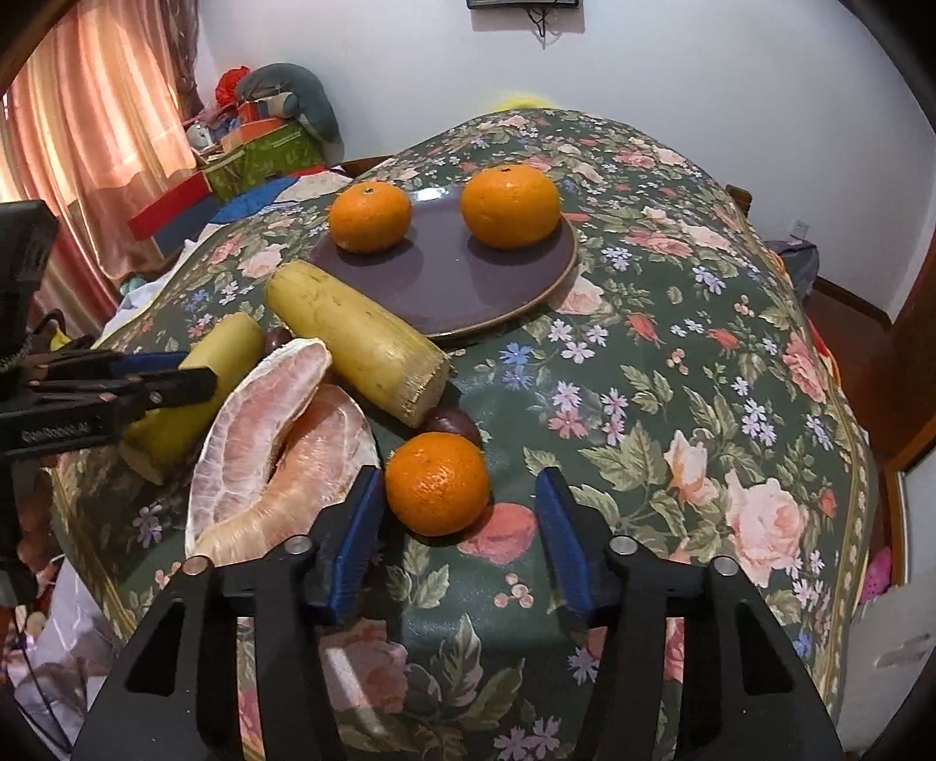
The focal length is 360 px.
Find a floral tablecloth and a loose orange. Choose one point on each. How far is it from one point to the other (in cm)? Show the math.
Floral tablecloth: pixel (673, 381), depth ≈ 16.3 cm
Loose orange: pixel (436, 483), depth ≈ 11.1 cm
Offset in the image plane ≈ 12.2 cm
Depth offset = 16.3 − 11.1 = 5.2 cm
Straight-line distance = √(offset in the image plane² + depth offset²) = √(12.2² + 5.2²) = 13.3 cm
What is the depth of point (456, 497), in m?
0.111
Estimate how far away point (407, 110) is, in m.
1.211
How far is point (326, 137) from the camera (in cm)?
133.2
